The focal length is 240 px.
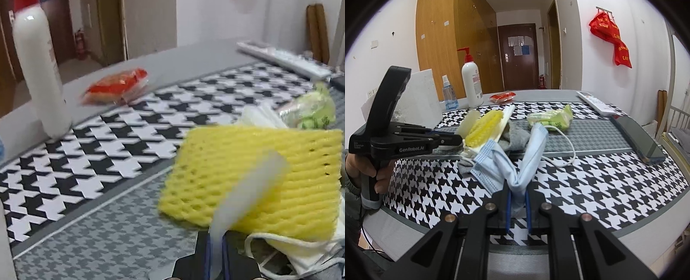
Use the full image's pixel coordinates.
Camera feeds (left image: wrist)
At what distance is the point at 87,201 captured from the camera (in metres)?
0.17

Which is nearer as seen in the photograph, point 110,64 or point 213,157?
point 213,157

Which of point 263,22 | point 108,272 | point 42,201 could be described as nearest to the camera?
point 108,272

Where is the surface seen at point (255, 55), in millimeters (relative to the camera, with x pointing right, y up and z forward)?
(152, 167, 416)

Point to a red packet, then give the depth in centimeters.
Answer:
[118, 87], 28.3 centimeters

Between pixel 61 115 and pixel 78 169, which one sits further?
pixel 61 115

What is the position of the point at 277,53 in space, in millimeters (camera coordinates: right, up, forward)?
(180, 161, 375)

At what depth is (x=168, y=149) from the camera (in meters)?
0.21

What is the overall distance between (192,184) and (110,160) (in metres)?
0.09

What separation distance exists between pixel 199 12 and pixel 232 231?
1397 mm

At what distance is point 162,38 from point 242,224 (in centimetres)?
147.7

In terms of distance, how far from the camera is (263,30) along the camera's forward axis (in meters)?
1.56

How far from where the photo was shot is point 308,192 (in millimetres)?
105

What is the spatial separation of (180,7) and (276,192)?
4.304 ft

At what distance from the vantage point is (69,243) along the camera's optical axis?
14.4 centimetres

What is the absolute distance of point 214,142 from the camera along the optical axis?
0.16 m

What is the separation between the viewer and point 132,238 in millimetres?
144

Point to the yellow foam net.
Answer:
(304, 184)

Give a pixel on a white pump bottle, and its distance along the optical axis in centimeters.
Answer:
(37, 71), 19.9 centimeters

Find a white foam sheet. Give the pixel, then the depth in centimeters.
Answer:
[248, 194], 10.8 centimeters

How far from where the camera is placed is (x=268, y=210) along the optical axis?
11.3 cm
